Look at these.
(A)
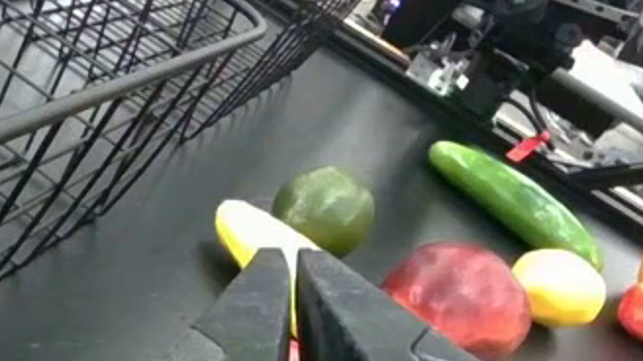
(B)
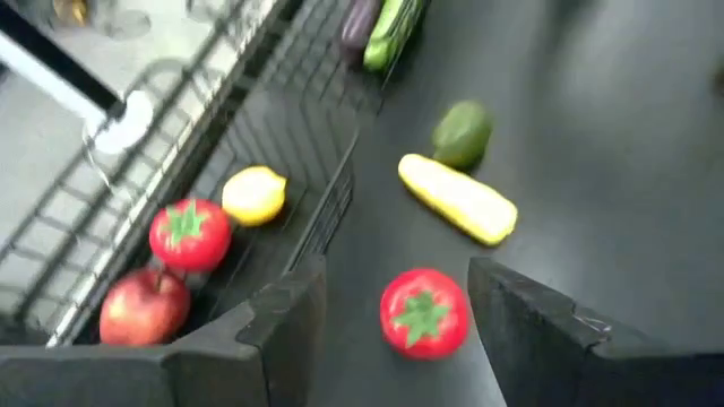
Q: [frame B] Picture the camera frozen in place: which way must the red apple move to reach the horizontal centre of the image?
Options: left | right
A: right
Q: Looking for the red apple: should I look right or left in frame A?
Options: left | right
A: right
